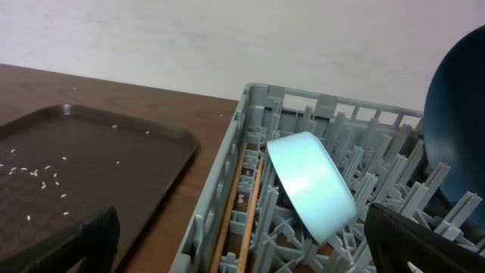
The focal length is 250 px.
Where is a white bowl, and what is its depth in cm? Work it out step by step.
Pixel: (317, 190)
Edges: (286, 137), (339, 230)
Apparent size = sqrt((339 - 286)^2 + (230 - 137)^2) = 107 px
True size: about 9.9 cm
Depth = focal length * true size / apparent size = 250 * 9.9 / 107 = 23.1 cm
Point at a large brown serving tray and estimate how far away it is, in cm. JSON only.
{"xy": [70, 132], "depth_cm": 41.2}
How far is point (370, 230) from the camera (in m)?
0.093
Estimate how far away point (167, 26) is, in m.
0.551
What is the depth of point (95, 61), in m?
0.609
